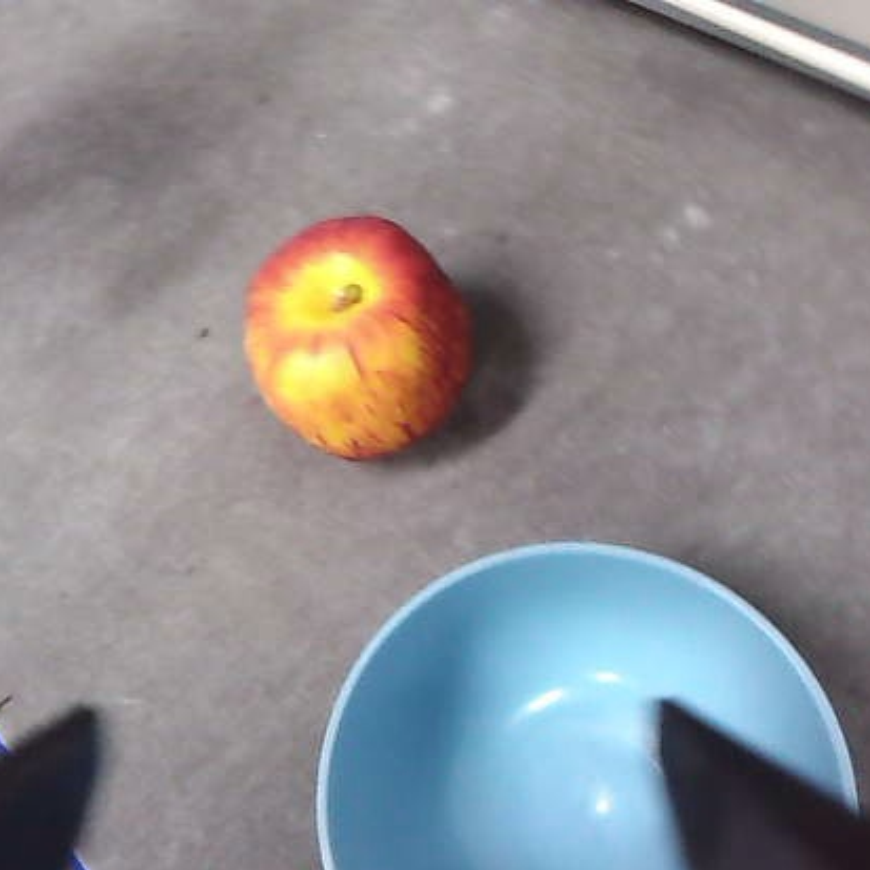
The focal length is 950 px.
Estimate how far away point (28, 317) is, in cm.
41.3
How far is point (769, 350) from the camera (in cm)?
30.4
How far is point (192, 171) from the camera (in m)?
0.419
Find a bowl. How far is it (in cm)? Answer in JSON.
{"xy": [498, 833], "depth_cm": 26.8}
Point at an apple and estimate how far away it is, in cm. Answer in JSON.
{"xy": [357, 346], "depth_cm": 28.0}
